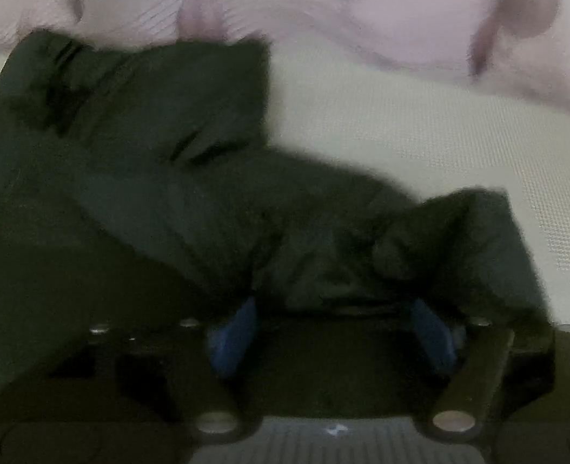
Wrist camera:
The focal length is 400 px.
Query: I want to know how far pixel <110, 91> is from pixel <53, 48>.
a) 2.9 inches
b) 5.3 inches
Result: a) 2.9 inches
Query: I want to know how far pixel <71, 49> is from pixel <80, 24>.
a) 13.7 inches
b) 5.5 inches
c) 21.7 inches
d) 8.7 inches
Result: b) 5.5 inches
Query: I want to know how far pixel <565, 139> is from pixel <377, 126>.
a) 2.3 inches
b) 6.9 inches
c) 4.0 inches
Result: b) 6.9 inches
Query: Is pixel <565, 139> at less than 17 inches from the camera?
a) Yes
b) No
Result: a) Yes
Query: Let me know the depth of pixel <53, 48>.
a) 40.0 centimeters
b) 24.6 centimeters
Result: b) 24.6 centimeters
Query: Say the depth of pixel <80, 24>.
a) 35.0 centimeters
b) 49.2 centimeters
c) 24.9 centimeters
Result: a) 35.0 centimeters
